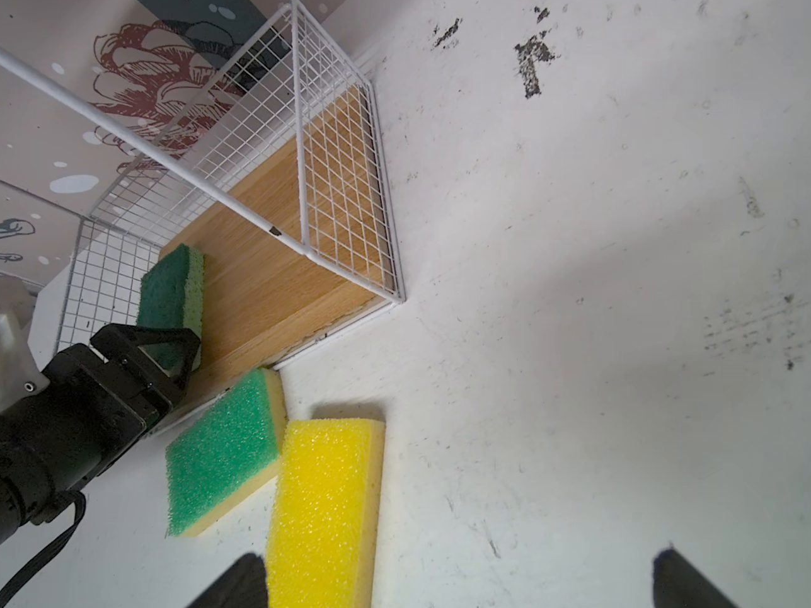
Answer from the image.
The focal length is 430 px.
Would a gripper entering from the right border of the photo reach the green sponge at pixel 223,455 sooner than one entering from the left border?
no
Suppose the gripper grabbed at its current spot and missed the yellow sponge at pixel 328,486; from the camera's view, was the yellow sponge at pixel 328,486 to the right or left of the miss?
left
